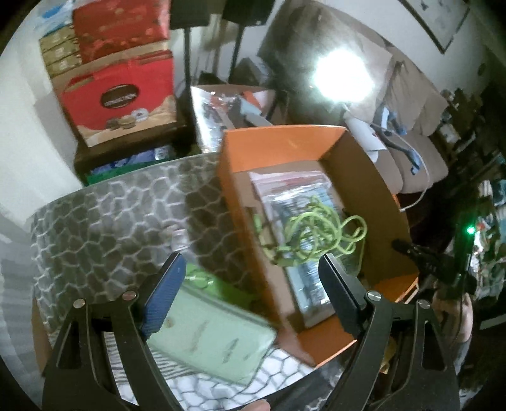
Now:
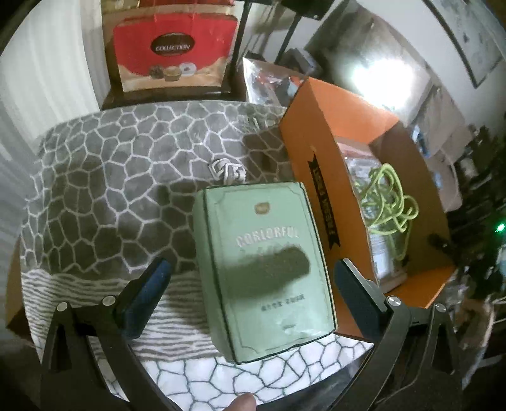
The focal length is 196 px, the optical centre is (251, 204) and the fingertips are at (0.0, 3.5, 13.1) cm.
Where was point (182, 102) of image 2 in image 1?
[131, 173]
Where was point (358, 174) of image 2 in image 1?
[300, 204]
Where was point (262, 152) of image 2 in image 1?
[202, 209]
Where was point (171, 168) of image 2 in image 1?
[132, 241]
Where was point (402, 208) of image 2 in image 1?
[339, 238]
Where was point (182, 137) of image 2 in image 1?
[136, 209]
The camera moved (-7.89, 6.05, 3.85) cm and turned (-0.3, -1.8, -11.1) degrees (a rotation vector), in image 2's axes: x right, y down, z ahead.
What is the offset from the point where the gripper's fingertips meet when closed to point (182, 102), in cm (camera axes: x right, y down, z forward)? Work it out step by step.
In image 1: (131, 173)
Lens distortion: too large to triangulate
Depth by eye ≈ 24.7 cm
Right of the camera ≈ -10.1 cm
Down from the camera ≈ -15.0 cm
From the fingertips = (right, down, depth) - fingertips = (-10.1, -15.0, 24.7) - (0.0, 3.5, 13.1) = (-10.1, -18.5, 11.6) cm
Between the fingers? no
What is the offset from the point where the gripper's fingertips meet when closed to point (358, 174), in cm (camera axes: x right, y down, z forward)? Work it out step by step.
In image 1: (300, 204)
Lens distortion: too large to triangulate
Depth by eye ≈ 26.5 cm
Right of the camera ≈ 16.4 cm
Down from the camera ≈ -4.6 cm
From the fingertips = (right, down, depth) - fingertips = (16.4, -4.6, 26.5) - (0.0, 3.5, 13.1) = (16.4, -8.1, 13.4) cm
Between the fingers? no
